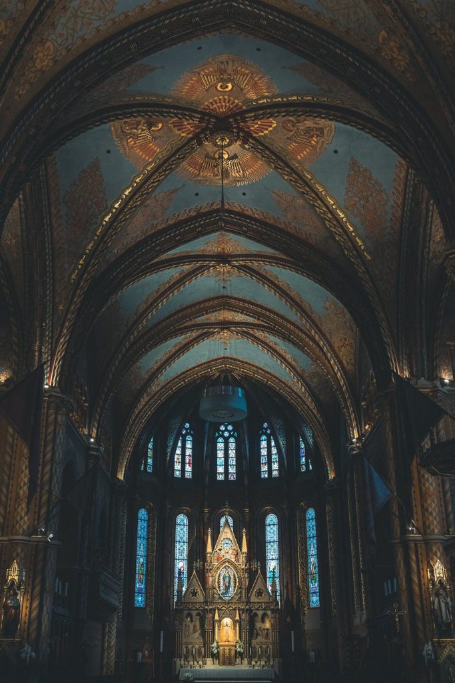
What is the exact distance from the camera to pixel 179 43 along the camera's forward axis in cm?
1450

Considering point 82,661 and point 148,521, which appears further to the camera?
point 148,521

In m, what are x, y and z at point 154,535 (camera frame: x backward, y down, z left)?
(-33.31, 8.87, 3.35)

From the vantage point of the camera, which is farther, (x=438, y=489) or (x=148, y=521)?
(x=148, y=521)

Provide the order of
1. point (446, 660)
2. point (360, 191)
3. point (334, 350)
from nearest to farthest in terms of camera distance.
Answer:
1. point (446, 660)
2. point (360, 191)
3. point (334, 350)

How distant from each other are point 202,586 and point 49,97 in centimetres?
2397

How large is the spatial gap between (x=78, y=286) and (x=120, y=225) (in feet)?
6.53

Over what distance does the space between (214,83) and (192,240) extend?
5751mm

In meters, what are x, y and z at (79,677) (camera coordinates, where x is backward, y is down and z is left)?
(-19.67, 9.06, 3.99)

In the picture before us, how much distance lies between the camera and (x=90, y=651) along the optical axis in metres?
24.9

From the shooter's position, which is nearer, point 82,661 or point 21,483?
point 21,483

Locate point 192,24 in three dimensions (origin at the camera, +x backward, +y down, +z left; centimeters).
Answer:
(-1387, -602, 67)

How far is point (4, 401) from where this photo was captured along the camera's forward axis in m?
13.5

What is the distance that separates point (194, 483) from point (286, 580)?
6375 millimetres

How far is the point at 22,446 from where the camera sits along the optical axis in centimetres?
1780

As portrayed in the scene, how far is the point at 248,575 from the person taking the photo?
104 feet

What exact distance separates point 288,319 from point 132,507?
12.2 meters

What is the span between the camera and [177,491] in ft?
114

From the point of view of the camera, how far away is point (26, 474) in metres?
17.6

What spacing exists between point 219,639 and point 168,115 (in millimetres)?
22282

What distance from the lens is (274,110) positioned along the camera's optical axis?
16859 millimetres

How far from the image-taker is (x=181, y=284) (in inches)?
949

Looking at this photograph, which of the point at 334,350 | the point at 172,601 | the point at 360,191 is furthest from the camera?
the point at 172,601
